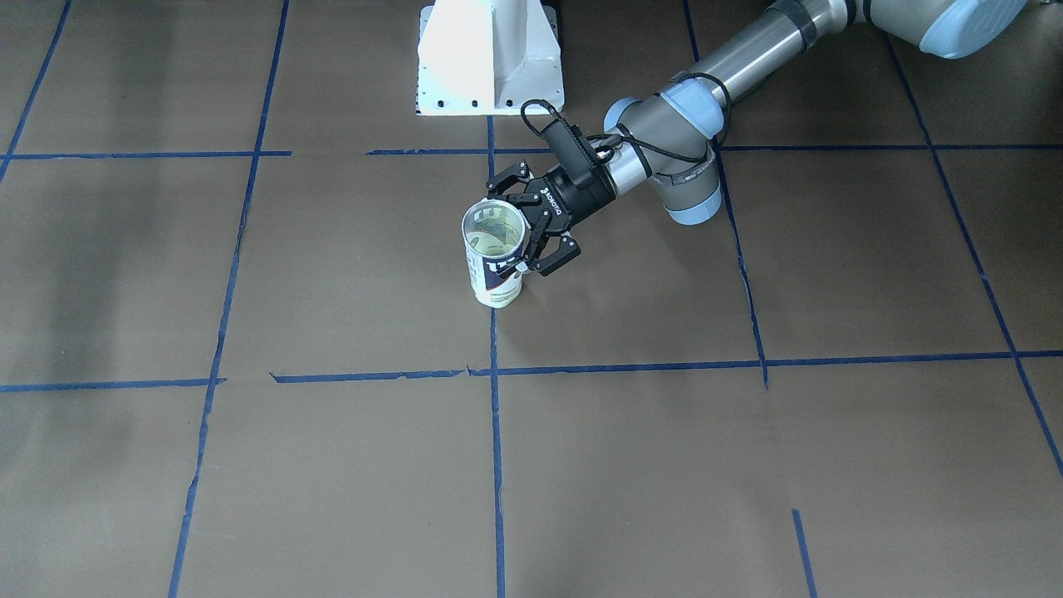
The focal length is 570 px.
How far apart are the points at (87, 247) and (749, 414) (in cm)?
103.2
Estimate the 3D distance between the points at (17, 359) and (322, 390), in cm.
43.2
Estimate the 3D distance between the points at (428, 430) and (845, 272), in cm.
70.1
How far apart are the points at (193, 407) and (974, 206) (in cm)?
129.6
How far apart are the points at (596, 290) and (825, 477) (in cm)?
41.4
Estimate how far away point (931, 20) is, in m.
0.70
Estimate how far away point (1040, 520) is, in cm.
77.9
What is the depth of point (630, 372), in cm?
84.3
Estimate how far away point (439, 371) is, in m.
0.83
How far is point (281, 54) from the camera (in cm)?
106.4
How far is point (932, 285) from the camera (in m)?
0.93
